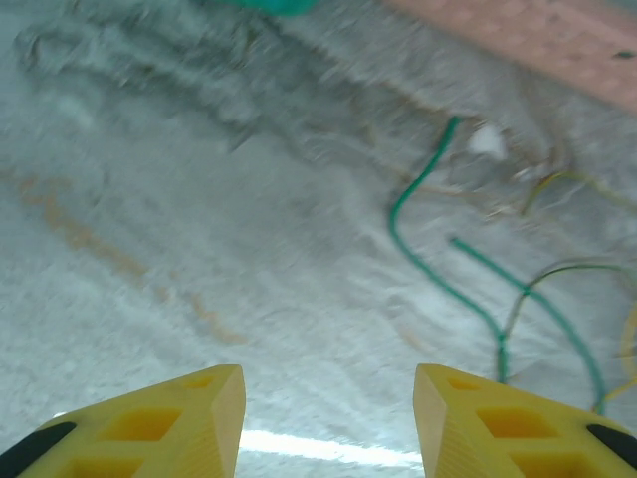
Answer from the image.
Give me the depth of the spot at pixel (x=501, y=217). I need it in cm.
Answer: 20.9 centimeters
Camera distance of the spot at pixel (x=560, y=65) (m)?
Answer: 0.200 meters
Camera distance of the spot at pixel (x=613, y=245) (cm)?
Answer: 22.3 centimeters
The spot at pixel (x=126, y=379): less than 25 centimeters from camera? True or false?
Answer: true
